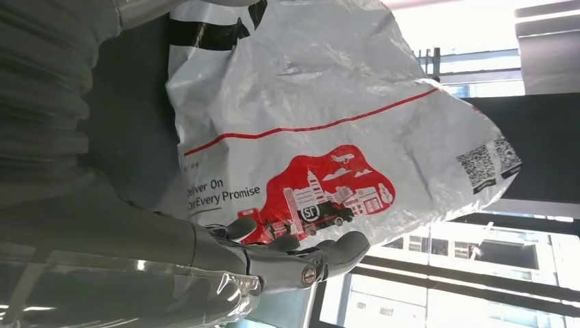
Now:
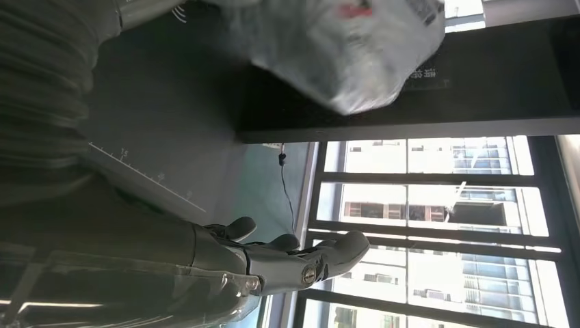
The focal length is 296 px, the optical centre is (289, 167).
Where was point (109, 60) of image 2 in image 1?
[149, 123]
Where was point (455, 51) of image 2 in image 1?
[495, 116]
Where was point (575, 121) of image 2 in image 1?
out of view
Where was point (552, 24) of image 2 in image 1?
out of view
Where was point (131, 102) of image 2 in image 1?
[166, 161]
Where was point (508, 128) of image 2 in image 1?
[554, 206]
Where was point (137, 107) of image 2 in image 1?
[171, 165]
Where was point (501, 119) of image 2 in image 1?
[545, 196]
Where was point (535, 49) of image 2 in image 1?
out of view
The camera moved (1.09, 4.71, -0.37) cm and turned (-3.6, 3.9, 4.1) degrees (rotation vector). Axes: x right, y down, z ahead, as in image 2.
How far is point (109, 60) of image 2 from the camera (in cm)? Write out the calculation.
In image 1: (149, 123)
Lens distortion: small
With the camera's turn undone = (149, 123) rotated by (3.6, -3.9, -4.1) degrees = (118, 113)
Parallax in y = 113 - 60 = 53 px
Pixels from centre = 113 - 167 = -54 px
Depth = (focal length * move down - pixels from centre * move ahead) / parallax = (296 * 4.71 - (-54) * (-0.37)) / 53 = (1394.16 - 19.98) / 53 = 1374.18 / 53 = 25.9 cm
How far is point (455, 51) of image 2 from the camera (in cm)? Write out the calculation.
In image 1: (495, 116)
Lens distortion: small
With the camera's turn undone = (495, 116) rotated by (3.6, -3.9, -4.1) degrees = (464, 86)
Parallax in y = 86 - 51 = 35 px
Pixels from centre = 86 - 167 = -81 px
Depth = (focal length * move down - pixels from centre * move ahead) / parallax = (296 * 4.71 - (-81) * (-0.37)) / 35 = (1394.16 - 29.97) / 35 = 1364.19 / 35 = 39.0 cm
